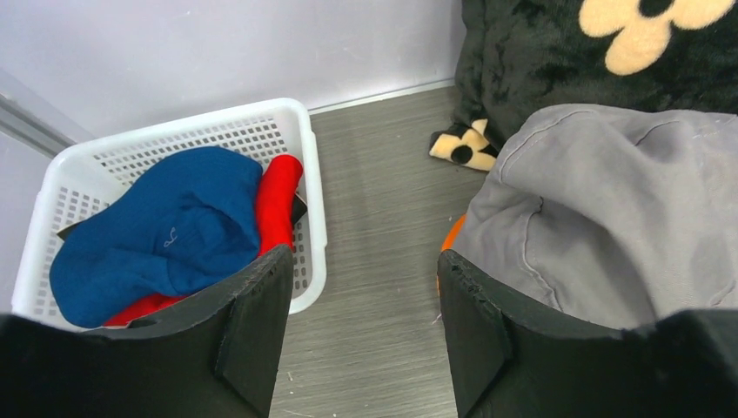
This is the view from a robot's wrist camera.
If the blue hat were pushed to the left in the image, would it end up nearer the photo's centre?
No
Moving the blue hat away from the photo's centre by pushing: which side is the pusher on, left or right?
Right
